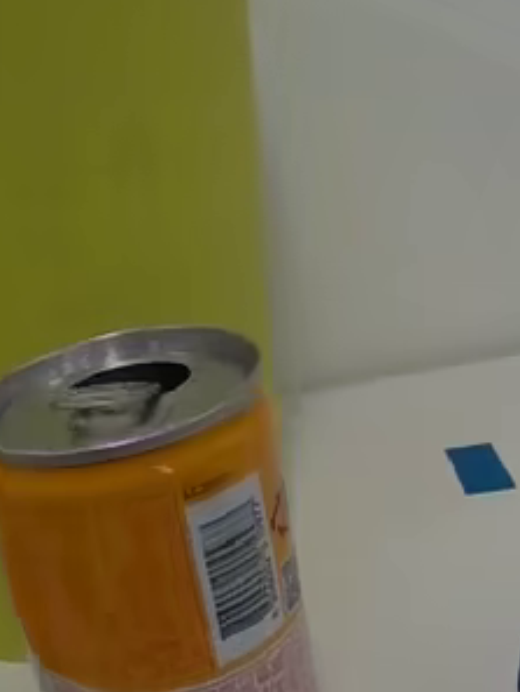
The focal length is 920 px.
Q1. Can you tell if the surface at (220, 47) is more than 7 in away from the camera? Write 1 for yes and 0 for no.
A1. 1

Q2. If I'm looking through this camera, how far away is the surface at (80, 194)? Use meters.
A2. I'd say 0.240 m.

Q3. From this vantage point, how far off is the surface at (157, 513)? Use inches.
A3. The surface at (157, 513) sits about 5.3 in away.

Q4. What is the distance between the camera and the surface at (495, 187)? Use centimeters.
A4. Somewhere near 44.2 cm.

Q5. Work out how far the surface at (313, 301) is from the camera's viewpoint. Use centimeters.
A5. Depth: 45.4 cm.

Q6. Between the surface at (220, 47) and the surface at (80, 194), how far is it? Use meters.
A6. Somewhere around 0.062 m.

